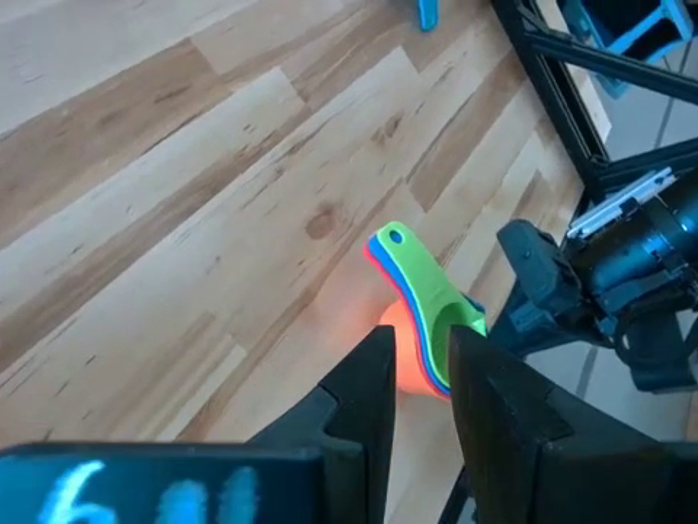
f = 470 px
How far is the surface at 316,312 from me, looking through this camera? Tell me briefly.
Close to 35.0 cm.

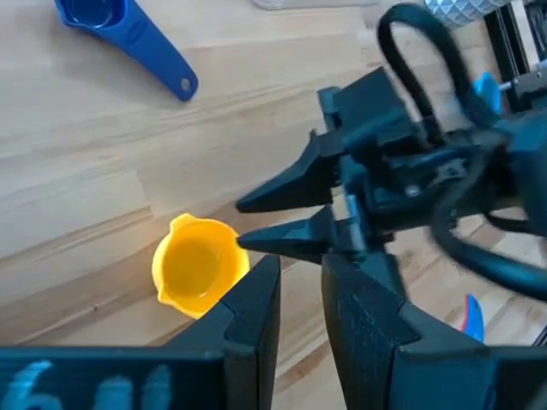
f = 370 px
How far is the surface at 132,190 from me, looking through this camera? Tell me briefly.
Close to 29.3 cm.

